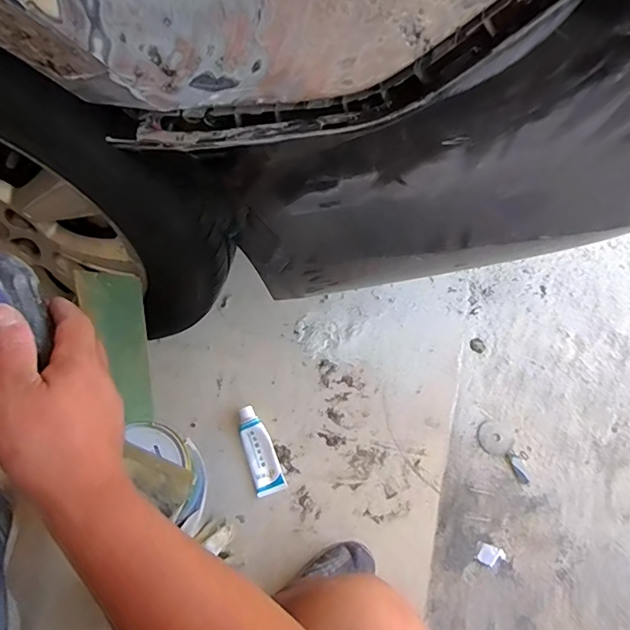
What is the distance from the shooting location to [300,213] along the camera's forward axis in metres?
0.476

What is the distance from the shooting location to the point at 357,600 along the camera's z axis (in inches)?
13.34

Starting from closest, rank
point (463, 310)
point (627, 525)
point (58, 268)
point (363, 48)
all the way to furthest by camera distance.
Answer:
1. point (363, 48)
2. point (58, 268)
3. point (627, 525)
4. point (463, 310)

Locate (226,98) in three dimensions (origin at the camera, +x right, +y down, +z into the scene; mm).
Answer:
(-71, -174, 389)

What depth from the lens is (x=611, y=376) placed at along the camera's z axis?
1.002 m

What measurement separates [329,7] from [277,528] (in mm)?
761

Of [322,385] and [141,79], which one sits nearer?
[141,79]

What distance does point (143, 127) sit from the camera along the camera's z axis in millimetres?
400

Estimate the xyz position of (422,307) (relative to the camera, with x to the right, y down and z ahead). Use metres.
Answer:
(0.233, -0.017, 1.053)

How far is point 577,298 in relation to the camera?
3.574ft

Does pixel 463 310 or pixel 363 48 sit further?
pixel 463 310

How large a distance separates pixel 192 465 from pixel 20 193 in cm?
43.3

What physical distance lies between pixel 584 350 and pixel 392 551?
0.586 meters

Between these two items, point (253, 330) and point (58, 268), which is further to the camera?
point (253, 330)

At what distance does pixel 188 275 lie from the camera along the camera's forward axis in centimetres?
68.5

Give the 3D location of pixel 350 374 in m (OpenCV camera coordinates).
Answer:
(0.070, 0.119, 0.968)

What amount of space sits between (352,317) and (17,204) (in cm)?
63.5

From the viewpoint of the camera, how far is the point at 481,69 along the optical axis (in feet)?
1.194

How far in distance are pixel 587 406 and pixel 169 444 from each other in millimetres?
799

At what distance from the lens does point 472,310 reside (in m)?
1.060

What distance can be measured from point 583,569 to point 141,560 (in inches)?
33.67

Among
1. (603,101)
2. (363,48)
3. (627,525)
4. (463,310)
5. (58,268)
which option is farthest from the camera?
(463,310)

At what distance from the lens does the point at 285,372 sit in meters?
0.958
